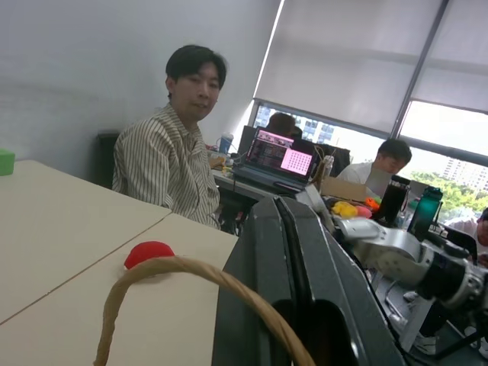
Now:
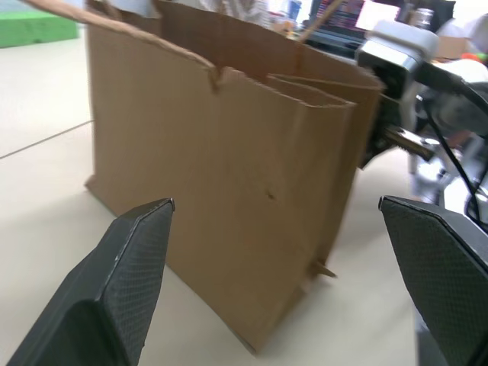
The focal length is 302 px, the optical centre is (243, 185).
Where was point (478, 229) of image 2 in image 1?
on the gripper
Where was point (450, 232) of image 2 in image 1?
on the gripper
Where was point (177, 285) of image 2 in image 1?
out of view
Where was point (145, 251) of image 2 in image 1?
on the gripper
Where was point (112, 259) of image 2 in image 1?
on the gripper
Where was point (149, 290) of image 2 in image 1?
on the gripper
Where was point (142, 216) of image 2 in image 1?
on the gripper
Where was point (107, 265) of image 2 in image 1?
on the gripper
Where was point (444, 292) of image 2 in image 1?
on the gripper
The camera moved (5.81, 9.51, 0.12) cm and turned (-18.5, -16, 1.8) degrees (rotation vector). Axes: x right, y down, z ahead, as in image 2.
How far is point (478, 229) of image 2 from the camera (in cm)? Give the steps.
Same point in image 1: it moves with the camera, so can't triangulate
Depth ~ 6.9 cm
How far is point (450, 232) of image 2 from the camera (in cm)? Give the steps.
Same point in image 1: it moves with the camera, so can't triangulate
Depth ~ 6.9 cm
